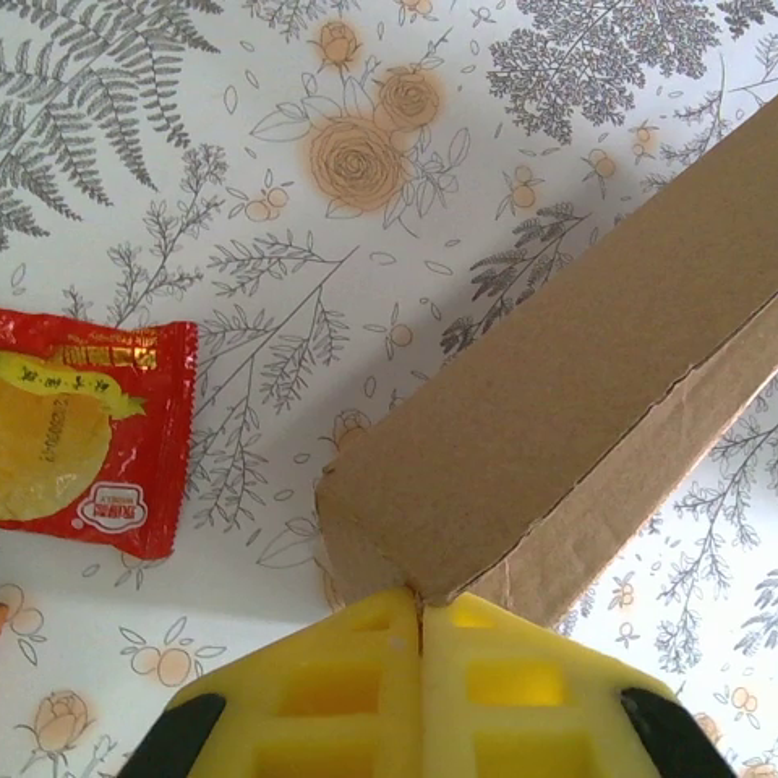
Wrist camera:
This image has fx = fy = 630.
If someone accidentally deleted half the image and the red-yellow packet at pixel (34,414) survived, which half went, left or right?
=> right
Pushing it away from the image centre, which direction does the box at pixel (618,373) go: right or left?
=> right
